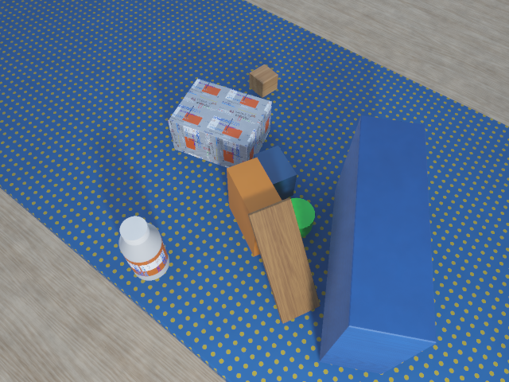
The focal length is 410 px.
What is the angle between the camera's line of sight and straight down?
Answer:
About 32°.
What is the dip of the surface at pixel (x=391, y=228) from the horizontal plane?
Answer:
About 0°.
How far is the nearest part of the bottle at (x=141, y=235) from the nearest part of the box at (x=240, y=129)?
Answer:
About 15.3 cm.
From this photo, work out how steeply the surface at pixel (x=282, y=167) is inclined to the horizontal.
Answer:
About 0°.
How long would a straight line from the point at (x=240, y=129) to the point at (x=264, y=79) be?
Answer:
About 14.5 cm.
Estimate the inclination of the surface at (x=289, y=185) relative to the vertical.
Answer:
About 0°.
